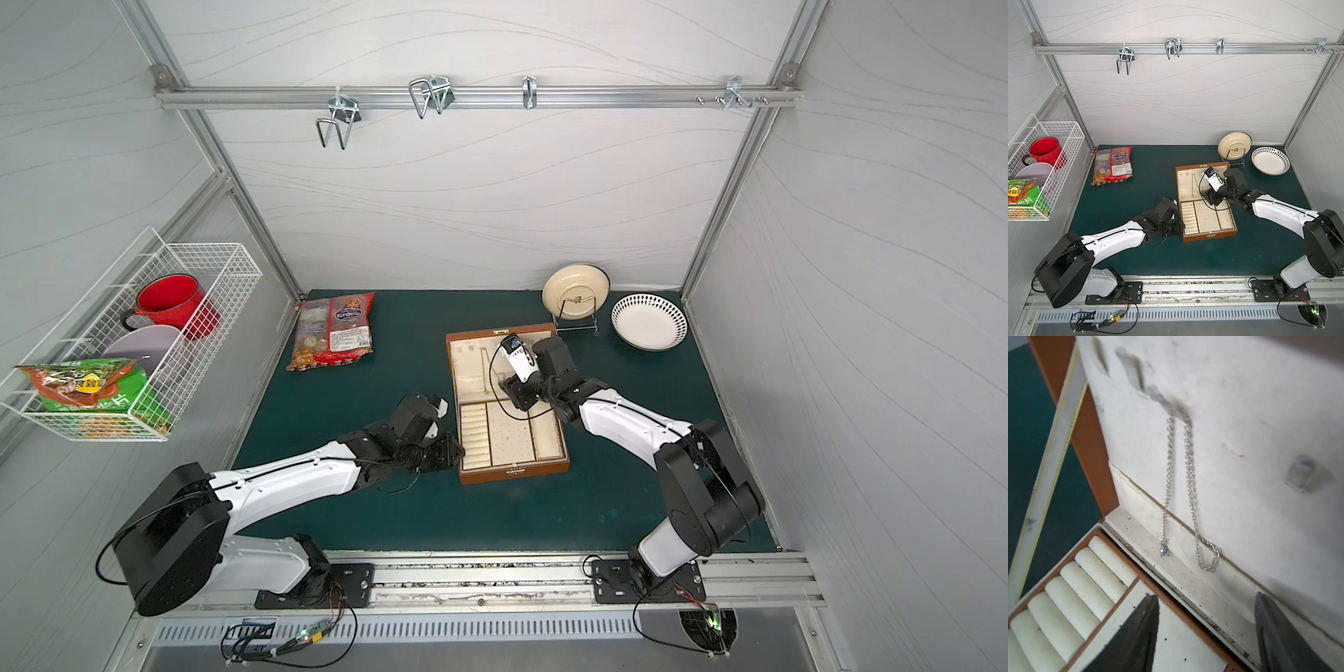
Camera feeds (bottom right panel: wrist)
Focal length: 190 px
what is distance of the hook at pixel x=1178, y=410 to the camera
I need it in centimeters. 7.9
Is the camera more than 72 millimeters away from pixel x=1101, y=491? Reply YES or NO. YES
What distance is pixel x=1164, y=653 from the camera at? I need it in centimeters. 15.2
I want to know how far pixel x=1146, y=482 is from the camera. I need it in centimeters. 13.6
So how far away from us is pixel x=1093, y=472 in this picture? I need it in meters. 0.161
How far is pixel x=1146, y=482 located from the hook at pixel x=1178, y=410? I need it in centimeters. 6.5
